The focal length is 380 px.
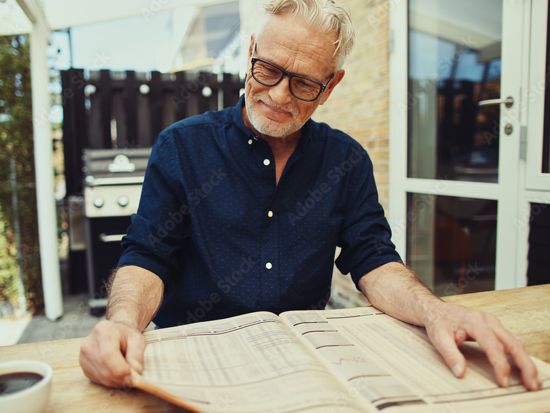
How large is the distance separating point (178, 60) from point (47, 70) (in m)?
7.03

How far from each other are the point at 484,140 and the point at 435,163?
38 centimetres

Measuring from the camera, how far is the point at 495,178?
7.49 feet

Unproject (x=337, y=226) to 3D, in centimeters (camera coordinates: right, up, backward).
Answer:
(22, -7, -135)

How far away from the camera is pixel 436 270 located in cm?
295

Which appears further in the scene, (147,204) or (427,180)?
(427,180)

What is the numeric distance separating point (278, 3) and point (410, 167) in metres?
2.00

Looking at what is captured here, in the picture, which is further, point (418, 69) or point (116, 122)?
point (116, 122)

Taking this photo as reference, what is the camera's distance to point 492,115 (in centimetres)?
226

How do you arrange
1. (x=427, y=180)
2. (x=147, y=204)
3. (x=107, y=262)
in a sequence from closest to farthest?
(x=147, y=204) < (x=427, y=180) < (x=107, y=262)

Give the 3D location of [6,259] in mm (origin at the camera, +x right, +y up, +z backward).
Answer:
(-2330, -458, -3112)

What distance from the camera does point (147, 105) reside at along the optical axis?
3.85 meters

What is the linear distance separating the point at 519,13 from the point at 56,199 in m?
4.00

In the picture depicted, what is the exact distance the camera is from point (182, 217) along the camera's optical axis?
49.4 inches

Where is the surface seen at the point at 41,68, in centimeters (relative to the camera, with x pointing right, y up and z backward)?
(-195, 115, -301)

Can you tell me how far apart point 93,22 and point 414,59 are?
2995 mm

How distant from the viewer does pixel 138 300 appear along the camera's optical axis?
2.93 ft

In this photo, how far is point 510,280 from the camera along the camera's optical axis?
207 centimetres

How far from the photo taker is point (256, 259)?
1.24 meters

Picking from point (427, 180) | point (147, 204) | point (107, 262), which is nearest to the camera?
point (147, 204)

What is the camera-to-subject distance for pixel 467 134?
2605 mm

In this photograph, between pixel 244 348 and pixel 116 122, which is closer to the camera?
pixel 244 348

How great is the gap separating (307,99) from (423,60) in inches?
76.1
